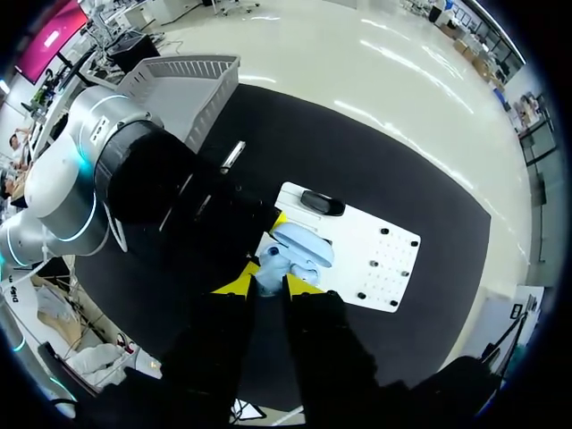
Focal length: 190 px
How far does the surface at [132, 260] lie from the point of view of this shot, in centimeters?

30.0cm

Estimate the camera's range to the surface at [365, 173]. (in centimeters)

32.0cm

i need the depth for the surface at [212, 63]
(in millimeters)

311mm

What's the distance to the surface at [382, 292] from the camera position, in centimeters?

28.2cm

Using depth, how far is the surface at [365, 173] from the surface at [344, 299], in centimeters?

23.0cm

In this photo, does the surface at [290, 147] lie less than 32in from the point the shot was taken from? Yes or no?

yes

